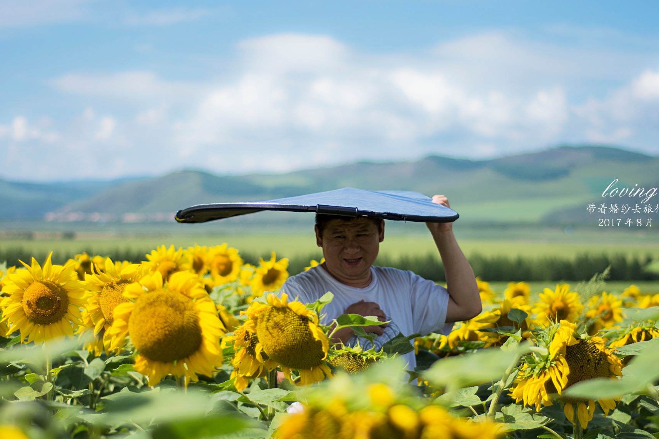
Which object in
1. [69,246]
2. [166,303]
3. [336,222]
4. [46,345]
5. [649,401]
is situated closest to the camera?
[46,345]

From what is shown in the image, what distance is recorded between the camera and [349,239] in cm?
338

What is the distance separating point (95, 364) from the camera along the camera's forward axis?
2.91 meters

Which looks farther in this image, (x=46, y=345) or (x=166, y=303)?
(x=166, y=303)

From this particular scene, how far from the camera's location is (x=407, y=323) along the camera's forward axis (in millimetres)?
3427

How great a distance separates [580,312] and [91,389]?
3.02 metres

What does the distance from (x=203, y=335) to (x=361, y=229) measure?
191cm

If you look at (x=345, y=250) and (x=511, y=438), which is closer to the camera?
(x=511, y=438)

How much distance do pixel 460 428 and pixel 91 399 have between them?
2.98 metres

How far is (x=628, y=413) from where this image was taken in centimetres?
284

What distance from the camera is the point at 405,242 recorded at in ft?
44.6

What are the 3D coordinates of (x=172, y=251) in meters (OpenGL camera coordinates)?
(-1.12, -0.23, -4.38)

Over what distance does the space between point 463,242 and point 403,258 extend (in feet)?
15.6

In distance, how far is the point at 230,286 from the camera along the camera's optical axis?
474 centimetres

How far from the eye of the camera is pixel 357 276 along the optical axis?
138 inches

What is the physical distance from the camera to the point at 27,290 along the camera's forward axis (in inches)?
105

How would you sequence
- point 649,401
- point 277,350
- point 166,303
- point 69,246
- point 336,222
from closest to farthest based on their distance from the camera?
point 166,303 → point 277,350 → point 649,401 → point 336,222 → point 69,246

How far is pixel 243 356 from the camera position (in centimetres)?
202

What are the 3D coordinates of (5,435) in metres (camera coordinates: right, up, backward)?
(-0.36, -0.24, -0.67)

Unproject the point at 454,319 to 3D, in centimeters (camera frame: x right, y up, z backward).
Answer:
(73, -58, -352)

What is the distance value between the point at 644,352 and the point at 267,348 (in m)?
1.13

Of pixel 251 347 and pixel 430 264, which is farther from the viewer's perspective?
pixel 430 264

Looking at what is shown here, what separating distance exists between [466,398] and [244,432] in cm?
80
